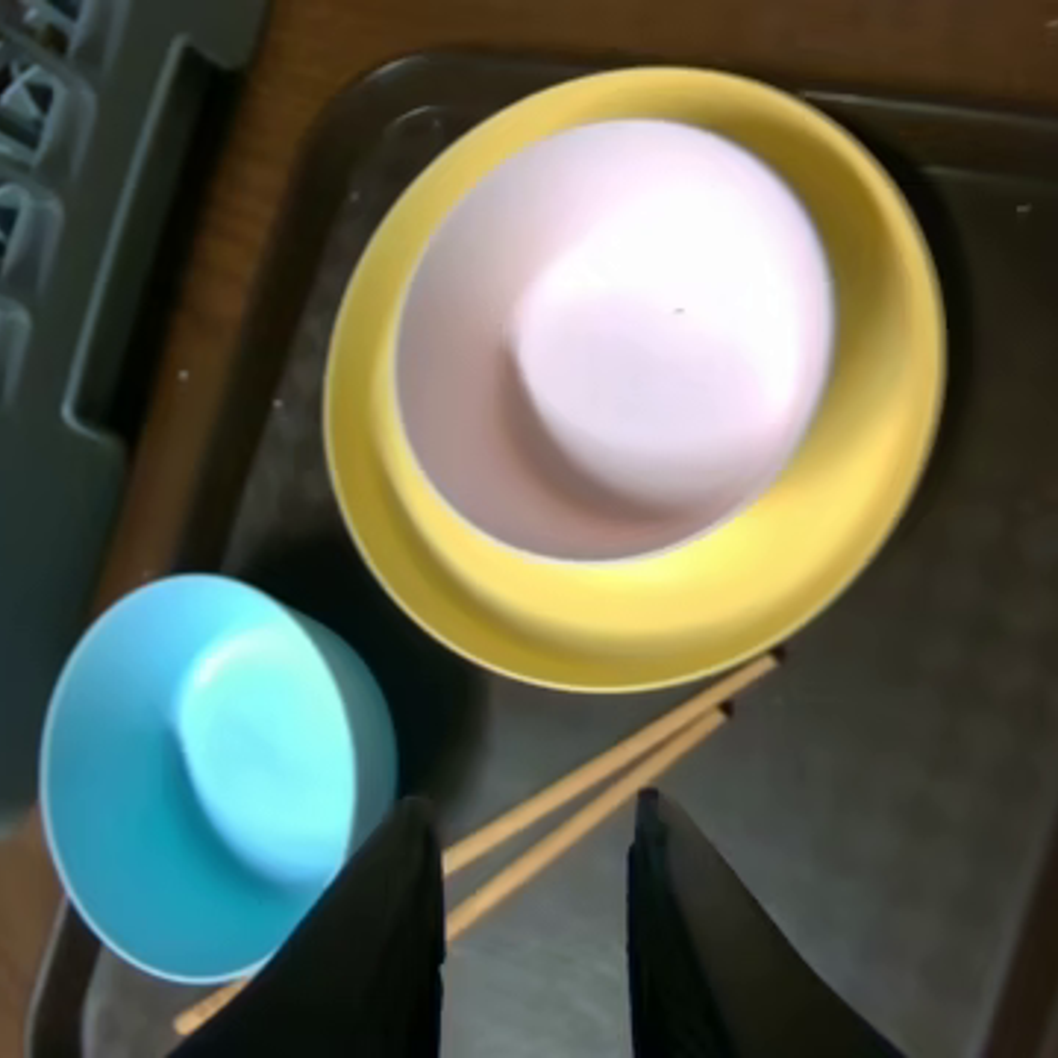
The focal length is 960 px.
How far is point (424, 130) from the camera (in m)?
0.34
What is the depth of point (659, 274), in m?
0.29
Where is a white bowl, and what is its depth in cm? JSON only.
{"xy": [618, 318], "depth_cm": 29.6}
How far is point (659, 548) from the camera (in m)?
0.25
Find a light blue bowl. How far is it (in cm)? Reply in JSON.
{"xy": [218, 762], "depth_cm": 33.5}
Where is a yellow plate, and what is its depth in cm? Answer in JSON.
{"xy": [612, 627], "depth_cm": 28.5}
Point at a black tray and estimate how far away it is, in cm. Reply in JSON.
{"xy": [918, 789], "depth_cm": 25.2}
